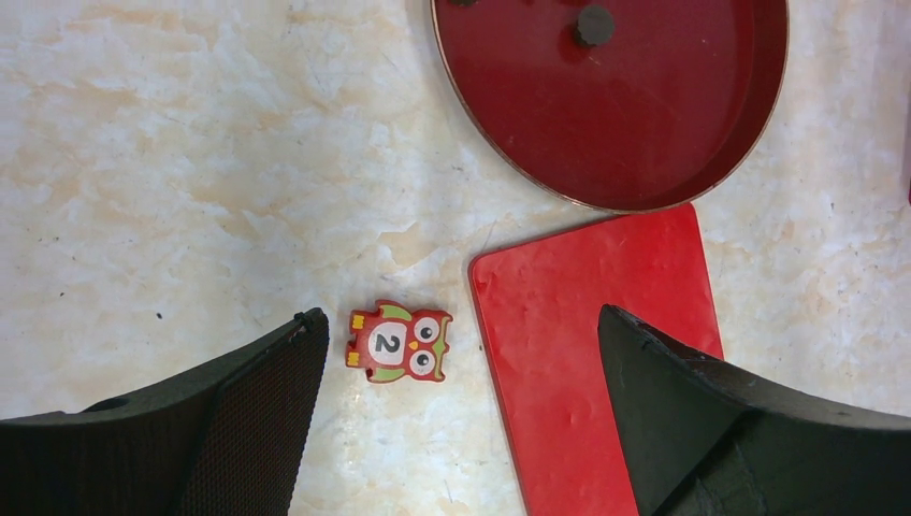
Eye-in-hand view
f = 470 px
**Suppose someone pokes the round red plate at <624, 120> so it slides right in the picture; does it go toward the centre or away from the centre of the frame?
A) away from the centre
B) toward the centre**
A)

**If I add a logo on one half, which half keeps it off the part of the round red plate at <624, 120>, left or right?
A) right
B) left**
B)

